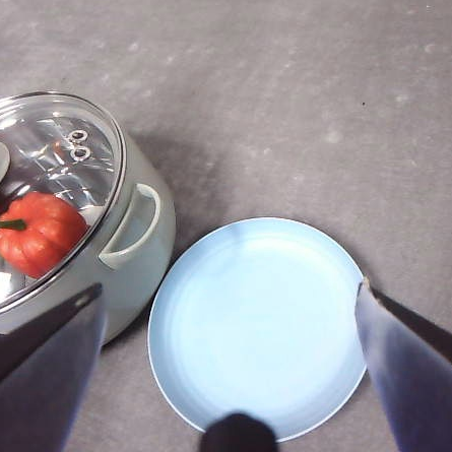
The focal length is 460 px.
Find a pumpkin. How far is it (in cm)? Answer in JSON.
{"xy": [39, 231], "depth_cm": 40.9}
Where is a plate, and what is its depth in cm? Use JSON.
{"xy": [254, 320], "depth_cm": 41.9}
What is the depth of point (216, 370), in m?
0.40
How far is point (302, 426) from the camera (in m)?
0.35
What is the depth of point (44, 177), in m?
0.50
